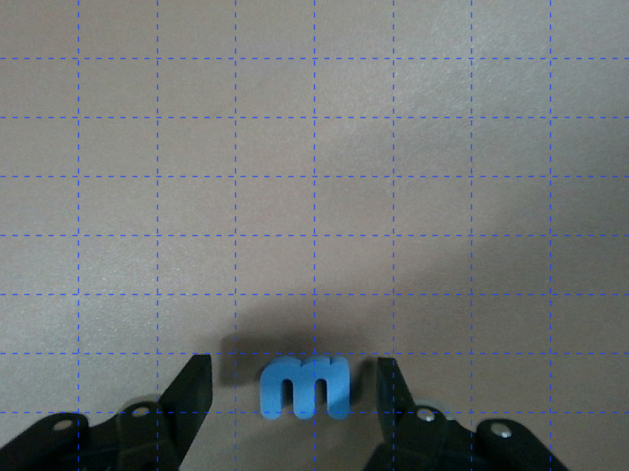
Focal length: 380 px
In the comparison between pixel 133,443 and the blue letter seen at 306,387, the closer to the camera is pixel 133,443.
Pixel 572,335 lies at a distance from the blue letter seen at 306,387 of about 0.11 m.
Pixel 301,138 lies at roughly 0.15 m from the camera.
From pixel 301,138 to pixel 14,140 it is 0.12 m.
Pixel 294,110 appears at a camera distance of 0.15 m.
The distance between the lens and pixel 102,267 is 0.16 m.
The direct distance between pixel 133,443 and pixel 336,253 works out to 0.09 m.
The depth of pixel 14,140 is 0.16 m.
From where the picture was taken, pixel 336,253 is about 0.16 m away.
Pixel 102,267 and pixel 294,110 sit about 0.10 m from each other.
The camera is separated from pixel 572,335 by 0.16 m.
